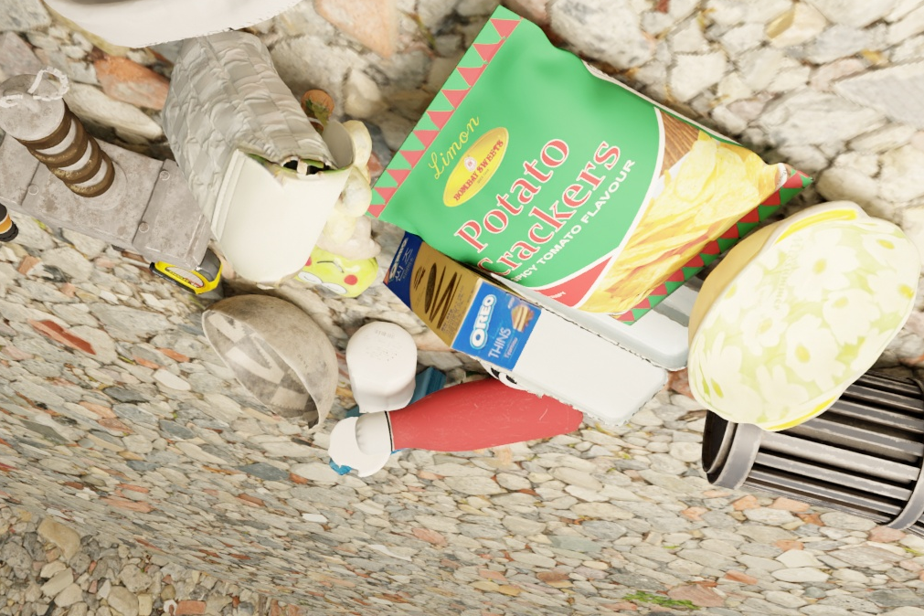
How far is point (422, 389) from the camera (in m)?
1.029
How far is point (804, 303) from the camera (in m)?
0.609
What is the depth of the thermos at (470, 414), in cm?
88.8
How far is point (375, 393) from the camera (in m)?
0.877
